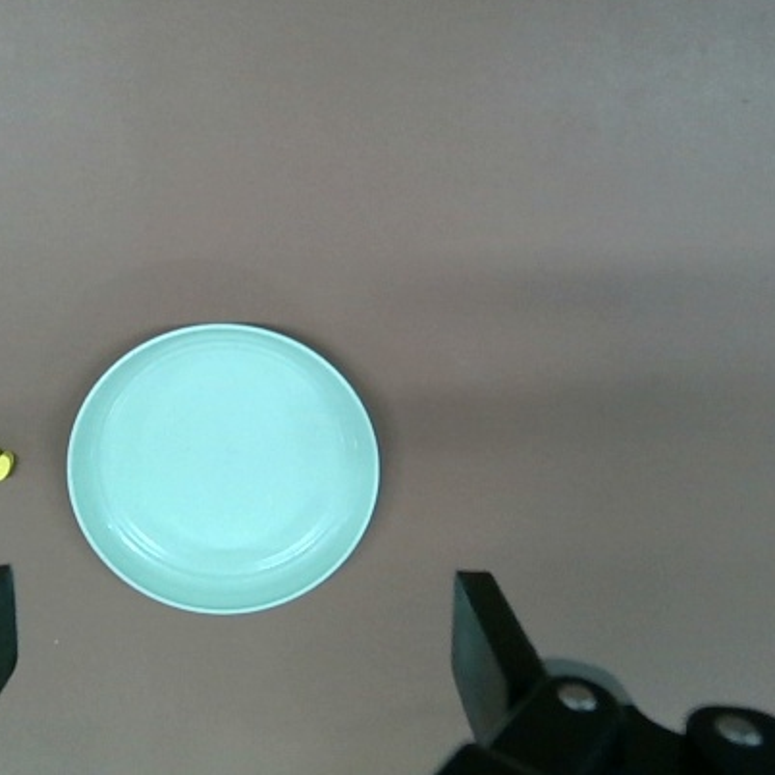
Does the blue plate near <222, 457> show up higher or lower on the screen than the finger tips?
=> Higher.
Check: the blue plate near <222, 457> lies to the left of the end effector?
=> Yep.
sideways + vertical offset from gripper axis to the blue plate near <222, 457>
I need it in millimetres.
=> Left by 31 mm, down by 73 mm.
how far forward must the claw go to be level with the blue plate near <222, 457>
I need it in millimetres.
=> About 326 mm.
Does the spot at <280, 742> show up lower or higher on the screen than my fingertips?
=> Lower.
